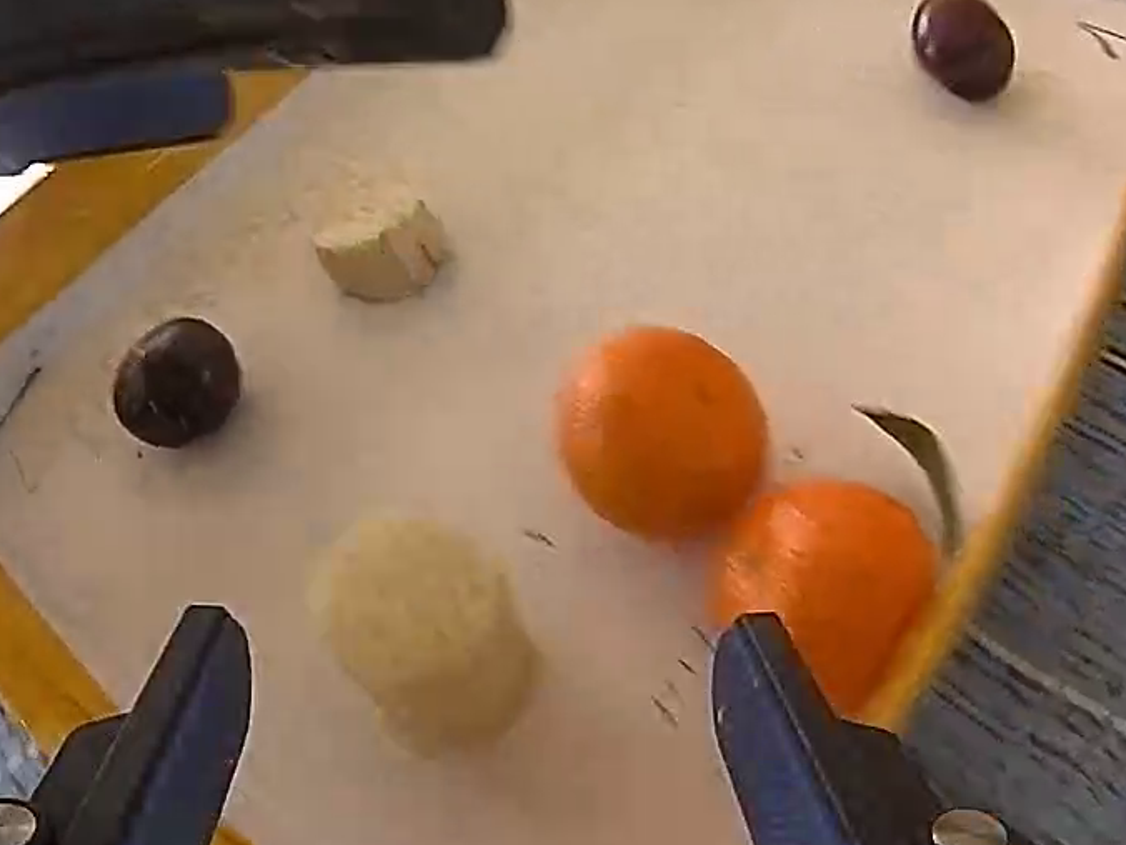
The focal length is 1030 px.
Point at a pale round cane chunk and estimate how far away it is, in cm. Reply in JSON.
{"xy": [412, 600], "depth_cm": 15.1}
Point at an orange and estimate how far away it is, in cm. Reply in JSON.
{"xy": [662, 435], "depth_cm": 16.3}
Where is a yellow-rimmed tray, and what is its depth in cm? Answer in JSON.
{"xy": [708, 134], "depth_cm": 24.7}
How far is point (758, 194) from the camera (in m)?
0.230
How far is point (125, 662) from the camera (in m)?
0.193
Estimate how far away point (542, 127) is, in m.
0.264
